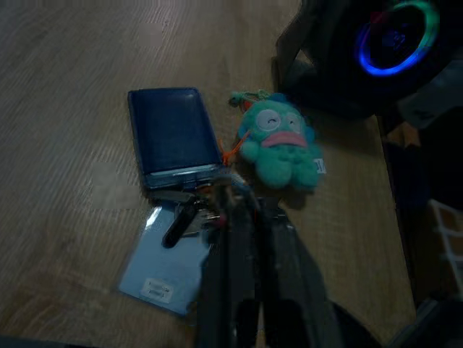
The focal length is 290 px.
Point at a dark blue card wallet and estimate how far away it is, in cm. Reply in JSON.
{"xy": [173, 138], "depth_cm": 24.8}
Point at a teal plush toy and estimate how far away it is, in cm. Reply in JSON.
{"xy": [278, 145], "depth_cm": 26.0}
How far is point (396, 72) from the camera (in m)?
0.297
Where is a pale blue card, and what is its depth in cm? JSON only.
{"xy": [168, 264], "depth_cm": 21.2}
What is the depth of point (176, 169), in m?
0.236
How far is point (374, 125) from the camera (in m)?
0.398
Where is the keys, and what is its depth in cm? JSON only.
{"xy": [190, 211], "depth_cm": 22.6}
